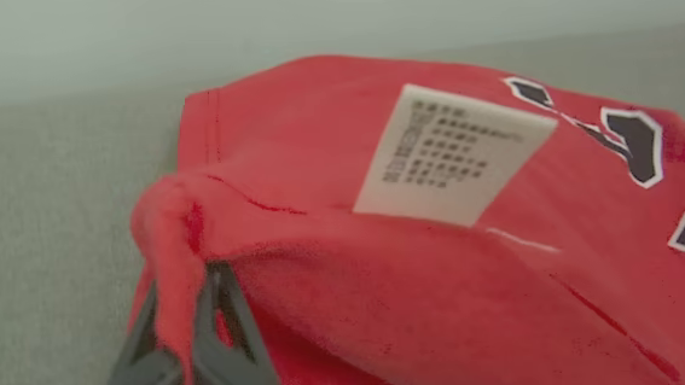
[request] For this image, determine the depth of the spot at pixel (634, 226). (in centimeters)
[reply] 26 centimeters.
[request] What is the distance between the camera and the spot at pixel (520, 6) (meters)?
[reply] 0.61 meters.
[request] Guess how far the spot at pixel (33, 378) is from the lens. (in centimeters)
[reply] 18 centimeters.
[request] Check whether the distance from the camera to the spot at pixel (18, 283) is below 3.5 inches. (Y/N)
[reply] N.
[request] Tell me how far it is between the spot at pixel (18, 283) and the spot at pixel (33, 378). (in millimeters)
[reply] 43 millimeters.
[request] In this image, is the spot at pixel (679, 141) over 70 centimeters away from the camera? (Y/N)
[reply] N.
